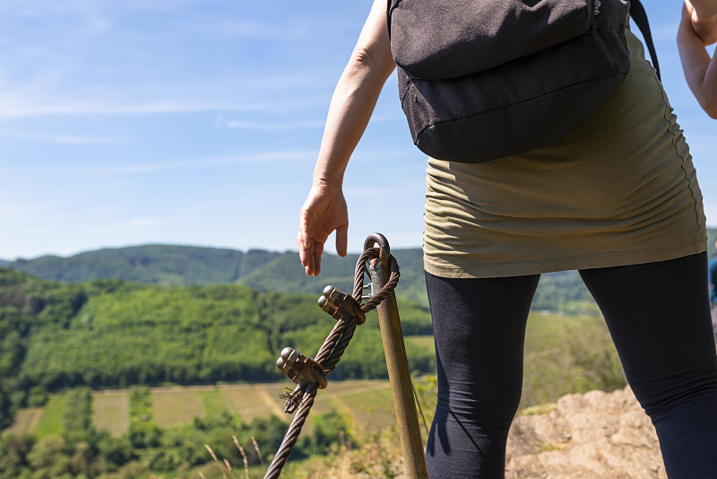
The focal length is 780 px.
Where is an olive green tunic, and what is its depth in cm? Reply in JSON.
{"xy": [572, 196], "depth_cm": 113.6}
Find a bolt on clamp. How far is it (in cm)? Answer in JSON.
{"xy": [300, 368], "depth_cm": 111.9}
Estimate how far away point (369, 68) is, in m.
1.151
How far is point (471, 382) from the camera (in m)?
1.145
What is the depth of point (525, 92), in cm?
112.6
